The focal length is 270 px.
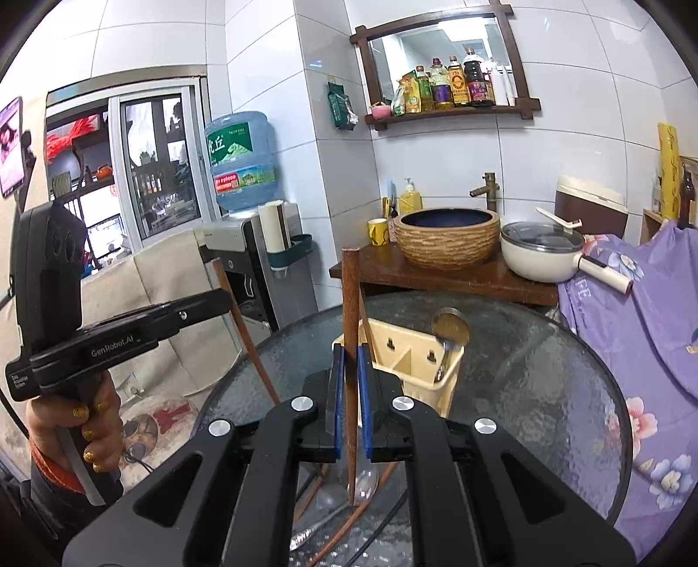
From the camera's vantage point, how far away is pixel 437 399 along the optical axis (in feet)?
0.80

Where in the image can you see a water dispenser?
(244, 244)

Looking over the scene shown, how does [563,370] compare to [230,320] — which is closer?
[563,370]

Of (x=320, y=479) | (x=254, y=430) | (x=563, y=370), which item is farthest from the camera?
(x=563, y=370)

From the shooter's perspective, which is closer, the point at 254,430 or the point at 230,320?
the point at 254,430

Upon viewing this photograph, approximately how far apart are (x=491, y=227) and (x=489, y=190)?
0.25 meters

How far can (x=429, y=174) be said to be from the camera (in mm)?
1095

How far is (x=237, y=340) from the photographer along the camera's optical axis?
4.104ft

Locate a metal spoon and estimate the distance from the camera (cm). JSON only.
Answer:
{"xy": [450, 328], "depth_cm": 25.4}

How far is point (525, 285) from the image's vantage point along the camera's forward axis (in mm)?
646

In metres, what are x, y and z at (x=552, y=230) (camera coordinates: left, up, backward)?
(-0.625, 0.156, -0.638)

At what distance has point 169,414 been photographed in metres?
0.52

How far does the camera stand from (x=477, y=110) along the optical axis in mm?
780

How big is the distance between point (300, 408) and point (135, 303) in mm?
1127

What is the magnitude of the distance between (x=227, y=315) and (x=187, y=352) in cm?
27.4

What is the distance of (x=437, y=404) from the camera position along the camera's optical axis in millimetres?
250

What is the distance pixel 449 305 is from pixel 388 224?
0.61 meters

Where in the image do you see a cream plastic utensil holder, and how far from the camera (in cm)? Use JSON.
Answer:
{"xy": [415, 367], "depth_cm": 32.5}

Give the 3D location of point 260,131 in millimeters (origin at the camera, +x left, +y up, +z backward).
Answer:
(339, 571, -871)

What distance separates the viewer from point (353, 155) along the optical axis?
106.7cm
